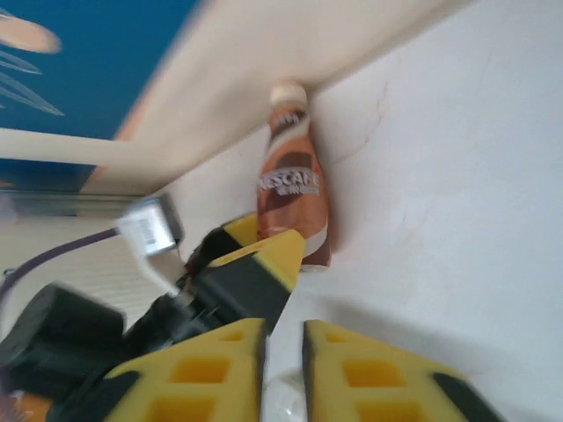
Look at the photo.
(1) The direction from the brown bottle to the pale ribbed cap at pixel (284, 91) in the image: down or up?
Solution: Up.
(2) i'm wondering: would 13 cm forward take the fingertips past the pale ribbed cap at pixel (284, 91)?
Solution: Nope.
